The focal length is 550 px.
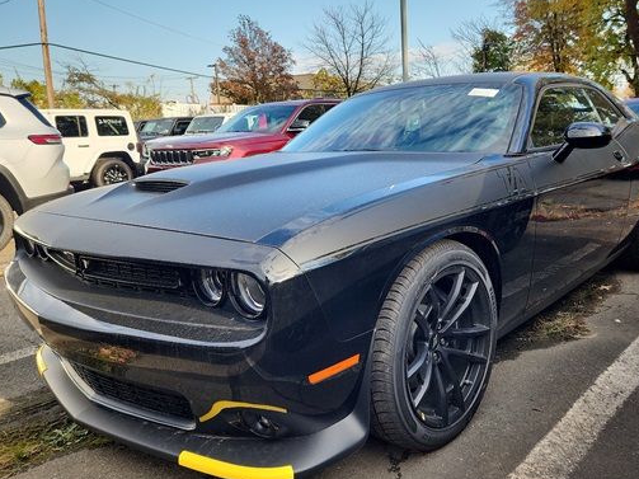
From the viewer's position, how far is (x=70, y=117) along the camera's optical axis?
11.3 metres

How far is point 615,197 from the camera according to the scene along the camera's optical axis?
3275 mm

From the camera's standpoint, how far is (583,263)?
3.05 m

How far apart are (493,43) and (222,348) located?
90.9 ft

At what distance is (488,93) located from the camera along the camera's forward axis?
112 inches

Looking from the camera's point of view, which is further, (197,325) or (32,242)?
(32,242)

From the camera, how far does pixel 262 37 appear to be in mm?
35375

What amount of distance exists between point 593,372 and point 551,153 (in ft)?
3.63

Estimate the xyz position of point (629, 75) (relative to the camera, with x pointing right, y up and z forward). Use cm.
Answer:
(1561, 826, 2675)

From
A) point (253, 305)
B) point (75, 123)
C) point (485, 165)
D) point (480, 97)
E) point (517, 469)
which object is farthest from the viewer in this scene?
point (75, 123)

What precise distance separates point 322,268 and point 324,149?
161 centimetres

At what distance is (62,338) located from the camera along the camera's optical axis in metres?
1.87

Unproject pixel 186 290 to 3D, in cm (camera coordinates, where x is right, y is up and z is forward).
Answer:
(-40, -15, 167)

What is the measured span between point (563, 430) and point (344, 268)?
4.09 feet

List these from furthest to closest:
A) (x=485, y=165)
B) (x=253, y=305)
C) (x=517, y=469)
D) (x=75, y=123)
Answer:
(x=75, y=123) > (x=485, y=165) > (x=517, y=469) > (x=253, y=305)

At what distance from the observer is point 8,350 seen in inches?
132

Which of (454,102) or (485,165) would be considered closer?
(485,165)

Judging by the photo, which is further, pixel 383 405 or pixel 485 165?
pixel 485 165

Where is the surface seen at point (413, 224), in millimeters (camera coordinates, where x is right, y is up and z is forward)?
(323, 53, 1862)

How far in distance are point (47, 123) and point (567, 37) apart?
26.4 metres

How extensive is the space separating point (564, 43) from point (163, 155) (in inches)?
979

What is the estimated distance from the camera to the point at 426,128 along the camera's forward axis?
2827 millimetres

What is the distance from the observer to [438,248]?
1.97 metres
